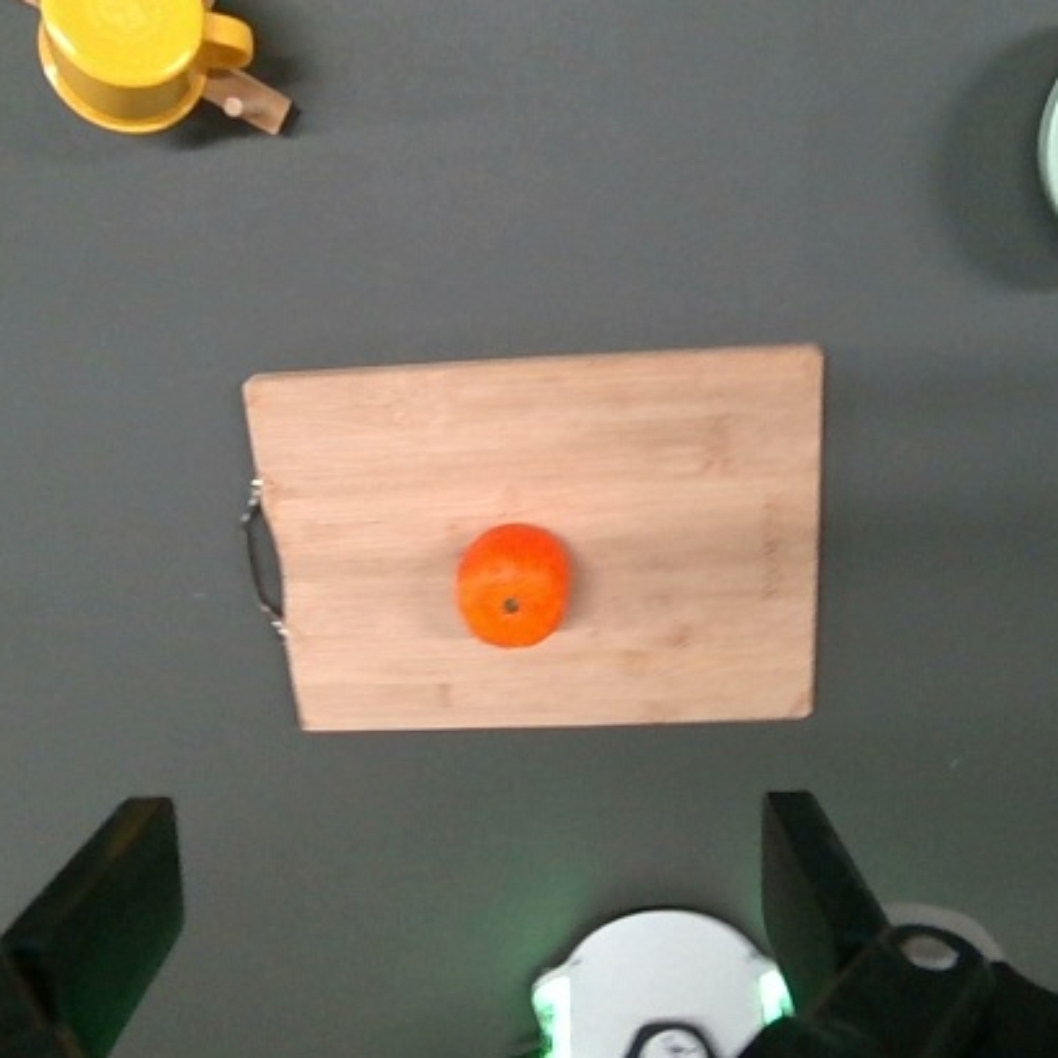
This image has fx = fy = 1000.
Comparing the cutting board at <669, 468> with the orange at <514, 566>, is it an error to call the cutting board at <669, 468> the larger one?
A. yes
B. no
B
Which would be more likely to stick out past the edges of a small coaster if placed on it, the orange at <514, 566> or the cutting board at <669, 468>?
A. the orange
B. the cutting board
B
